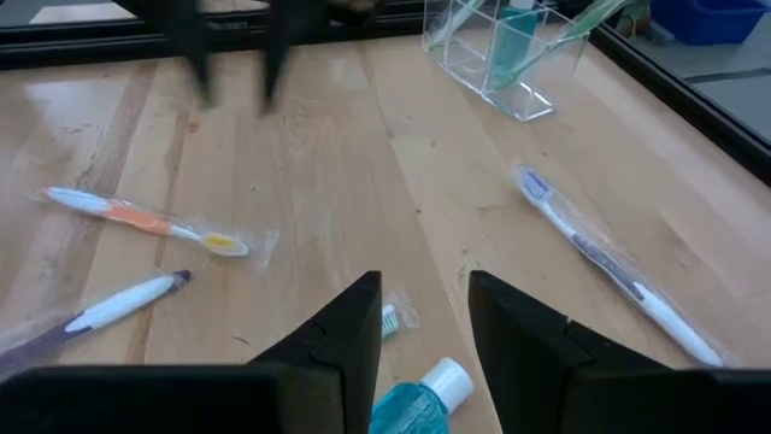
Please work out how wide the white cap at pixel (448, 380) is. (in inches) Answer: 0.9 in
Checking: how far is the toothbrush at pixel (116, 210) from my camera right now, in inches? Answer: 11.5 in
